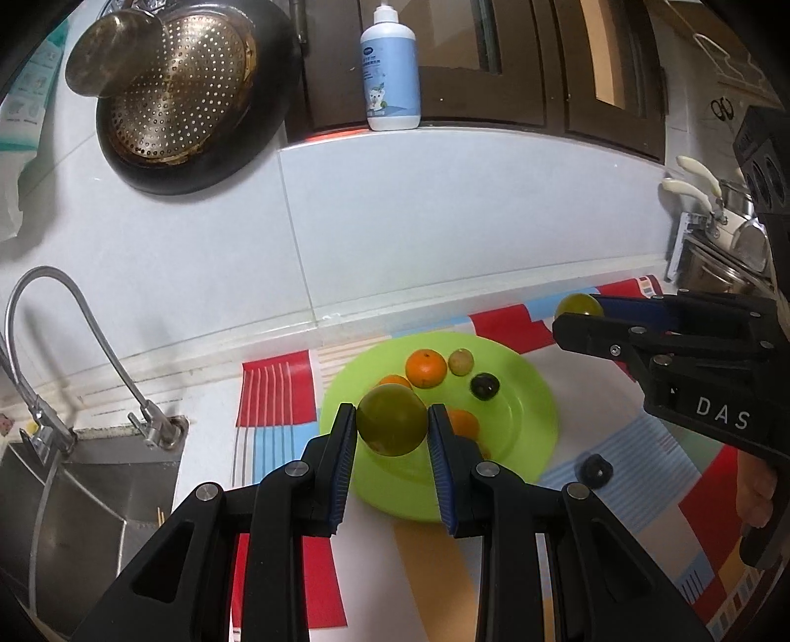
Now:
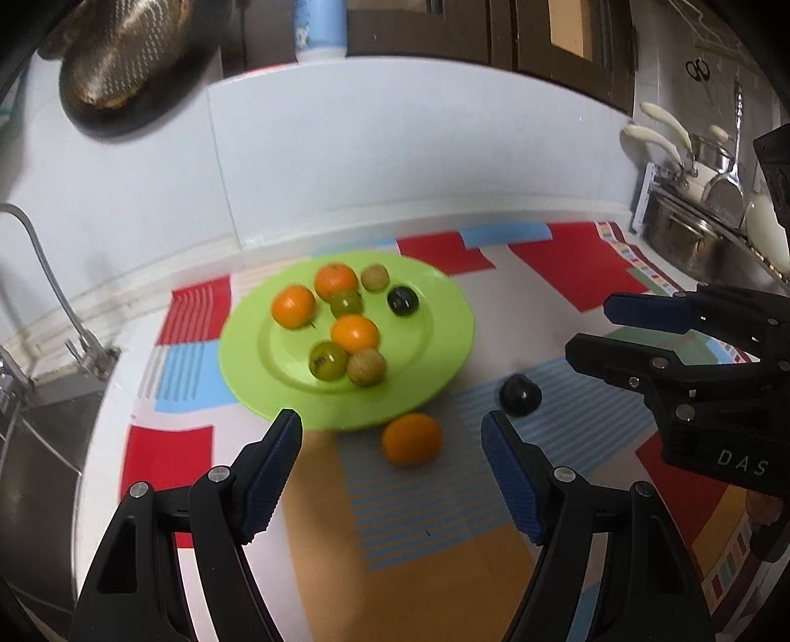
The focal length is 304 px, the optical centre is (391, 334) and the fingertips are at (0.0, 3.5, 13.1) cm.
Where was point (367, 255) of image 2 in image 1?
[448, 336]
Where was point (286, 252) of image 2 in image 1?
[365, 330]
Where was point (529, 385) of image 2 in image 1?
[604, 464]
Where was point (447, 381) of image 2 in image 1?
[542, 467]
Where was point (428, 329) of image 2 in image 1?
[518, 414]
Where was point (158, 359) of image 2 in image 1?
[244, 441]
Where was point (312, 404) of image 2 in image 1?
[422, 494]
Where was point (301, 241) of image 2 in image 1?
[380, 319]
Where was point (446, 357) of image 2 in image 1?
[537, 442]
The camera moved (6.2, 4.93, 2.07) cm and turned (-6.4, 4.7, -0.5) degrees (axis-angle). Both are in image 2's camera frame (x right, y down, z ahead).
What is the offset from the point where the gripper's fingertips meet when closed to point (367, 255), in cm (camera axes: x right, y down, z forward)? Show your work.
Same point in image 1: (448, 336)
Lens distortion: small
Corrected for the turn = (448, 336) rotated by (6.4, -4.7, 0.5) degrees = (423, 302)
Parallax in x = 423 − 367 = 56 px
Pixels from centre = 423 − 391 = 32 px
Depth = (focal length × move right − pixels from centre × move ahead) ÷ parallax = (304 × 6.2 − 32 × 2.07) ÷ 56 = (1884.8 − 66.24) ÷ 56 = 1818.56 ÷ 56 = 32.5 cm
Right of the camera ≈ -2.6 cm
Down from the camera ≈ -8.8 cm
From the fingertips = (right, down, depth) − fingertips = (-2.6, -8.8, 32.5) − (0.0, 3.5, 13.1) = (-2.6, -12.3, 19.4) cm
Between the fingers? no
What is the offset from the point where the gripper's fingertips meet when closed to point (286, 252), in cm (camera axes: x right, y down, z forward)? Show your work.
Same point in image 1: (365, 330)
Lens distortion: too large to triangulate
Depth by eye ≈ 33.0 cm
Right of the camera ≈ -12.2 cm
Down from the camera ≈ -9.6 cm
From the fingertips = (right, down, depth) − fingertips = (-12.2, -9.6, 33.0) − (0.0, 3.5, 13.1) = (-12.2, -13.1, 19.9) cm
Between the fingers? no
